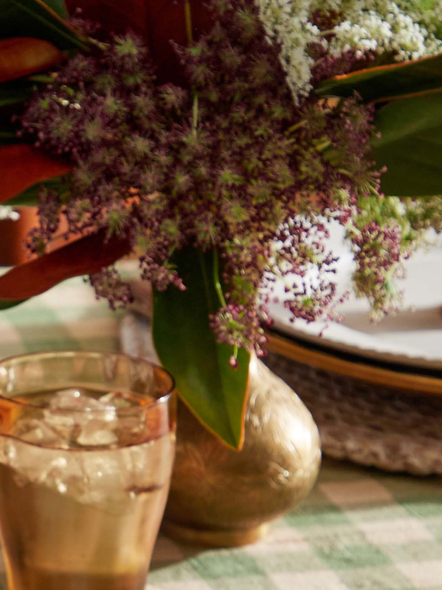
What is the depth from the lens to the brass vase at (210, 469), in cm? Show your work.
Edges: (127, 312), (258, 539)
Physical size across the line of sight ≈ 11.0 cm
Apparent size = √((258 − 127)² + (539 − 312)²) = 262 px
Focal length ≈ 4510 px
Distance = focal length × physical size / apparent size = 4510 × 11.0 / 262 = 189.4 cm
